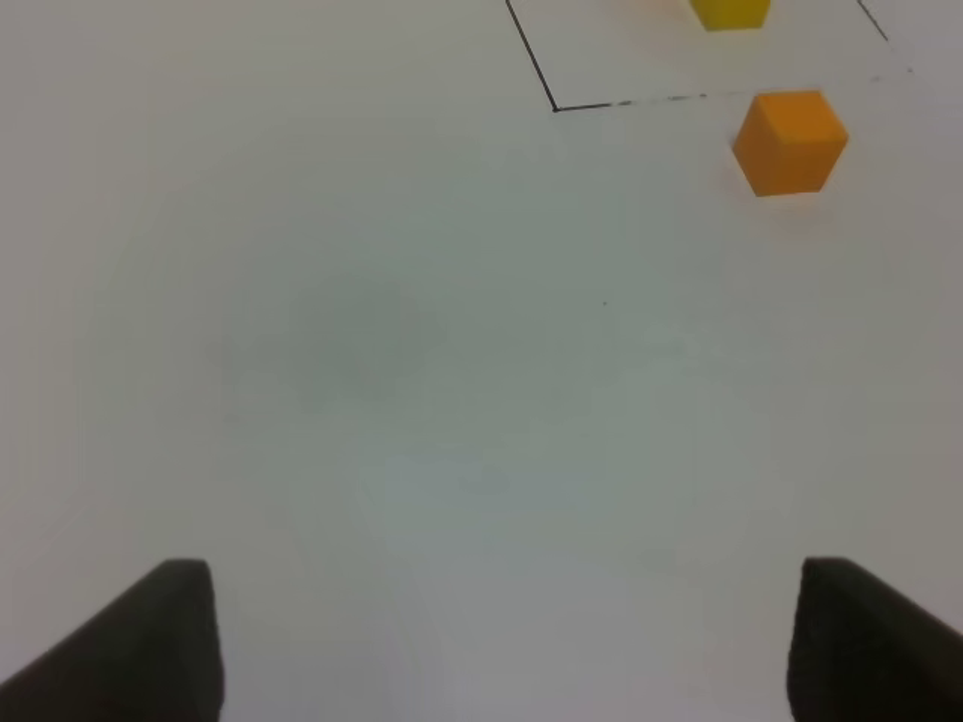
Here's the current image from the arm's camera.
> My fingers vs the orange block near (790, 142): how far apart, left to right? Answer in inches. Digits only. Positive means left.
-6.1
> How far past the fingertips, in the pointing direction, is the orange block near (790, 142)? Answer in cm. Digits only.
37.9
